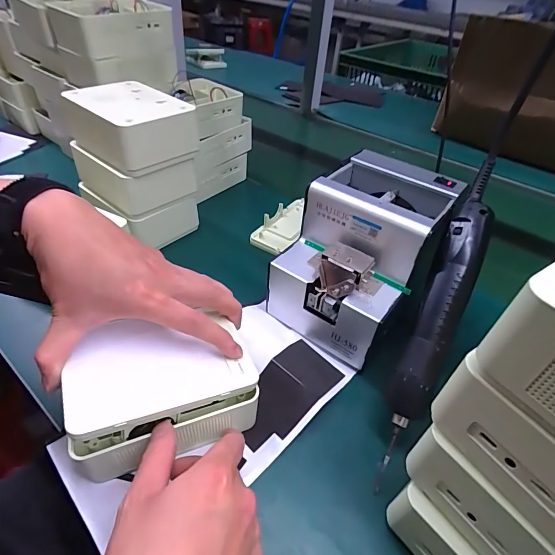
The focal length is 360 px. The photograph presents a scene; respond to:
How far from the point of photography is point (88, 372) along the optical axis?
260 mm

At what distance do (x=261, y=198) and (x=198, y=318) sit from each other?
343mm

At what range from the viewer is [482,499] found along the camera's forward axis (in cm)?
20.3

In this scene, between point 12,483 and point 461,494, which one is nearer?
point 461,494

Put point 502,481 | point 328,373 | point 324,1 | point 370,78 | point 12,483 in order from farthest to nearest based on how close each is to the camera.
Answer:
1. point 370,78
2. point 324,1
3. point 12,483
4. point 328,373
5. point 502,481

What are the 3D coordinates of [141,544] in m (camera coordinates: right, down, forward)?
(-0.068, 0.134, 0.183)

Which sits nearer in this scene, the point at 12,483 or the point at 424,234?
the point at 424,234

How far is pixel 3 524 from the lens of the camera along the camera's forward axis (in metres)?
0.355

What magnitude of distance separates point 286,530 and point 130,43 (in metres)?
0.596

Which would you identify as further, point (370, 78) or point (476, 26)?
point (370, 78)

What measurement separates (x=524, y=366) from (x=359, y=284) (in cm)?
19.2

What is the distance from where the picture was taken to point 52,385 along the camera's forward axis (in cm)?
25.5

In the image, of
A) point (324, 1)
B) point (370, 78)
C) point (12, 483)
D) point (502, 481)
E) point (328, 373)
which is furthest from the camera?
point (370, 78)

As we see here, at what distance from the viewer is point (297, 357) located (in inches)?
14.36

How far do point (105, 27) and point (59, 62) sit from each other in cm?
12.1

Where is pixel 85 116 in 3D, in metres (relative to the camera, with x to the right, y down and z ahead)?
(-0.218, -0.183, 0.413)

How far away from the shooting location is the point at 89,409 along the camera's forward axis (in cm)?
24.0

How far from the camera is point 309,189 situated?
357mm

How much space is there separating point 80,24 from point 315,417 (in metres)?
0.534

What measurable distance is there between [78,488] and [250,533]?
0.152 metres

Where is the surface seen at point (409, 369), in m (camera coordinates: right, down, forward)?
(0.109, 0.076, 0.299)

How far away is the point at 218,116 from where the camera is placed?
54.6 cm

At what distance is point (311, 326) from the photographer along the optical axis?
39.1 cm
